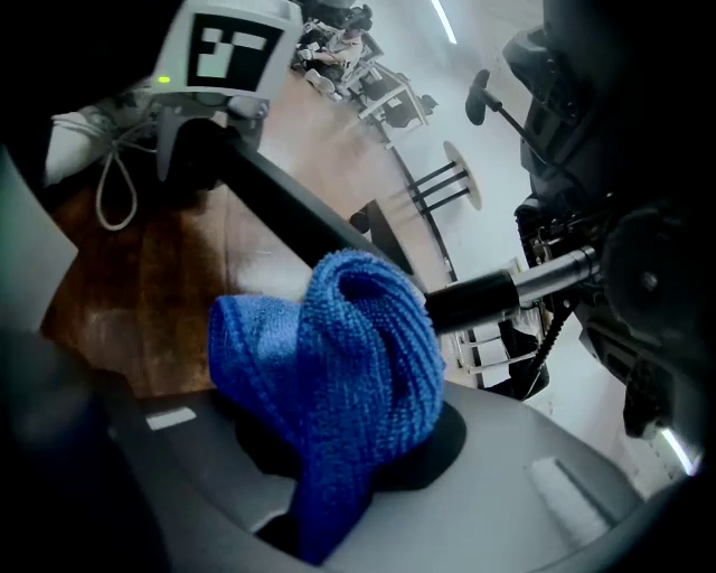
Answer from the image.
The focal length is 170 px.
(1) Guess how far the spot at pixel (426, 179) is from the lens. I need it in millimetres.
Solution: 2096 mm.
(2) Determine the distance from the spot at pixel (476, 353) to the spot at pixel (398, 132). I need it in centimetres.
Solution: 370.6 cm.
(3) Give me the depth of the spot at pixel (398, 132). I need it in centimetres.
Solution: 226.4 cm.
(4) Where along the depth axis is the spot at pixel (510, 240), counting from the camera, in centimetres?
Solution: 179.0 cm.
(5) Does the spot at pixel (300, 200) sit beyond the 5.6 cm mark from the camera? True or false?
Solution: True.
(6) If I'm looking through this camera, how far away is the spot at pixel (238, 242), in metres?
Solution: 0.201 m.
